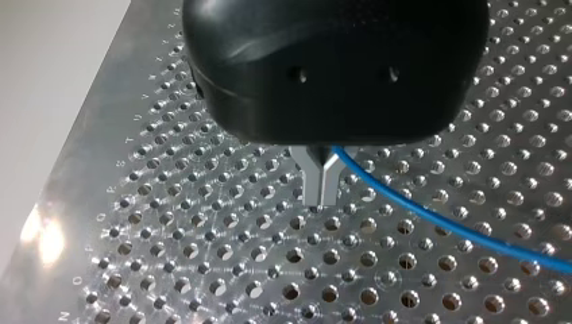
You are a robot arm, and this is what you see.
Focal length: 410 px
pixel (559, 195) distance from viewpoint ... 226 millimeters
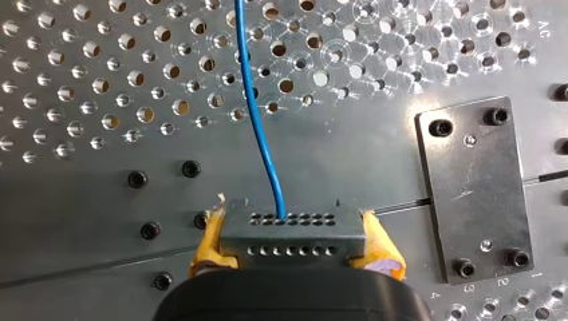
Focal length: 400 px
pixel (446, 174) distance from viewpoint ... 224 millimeters
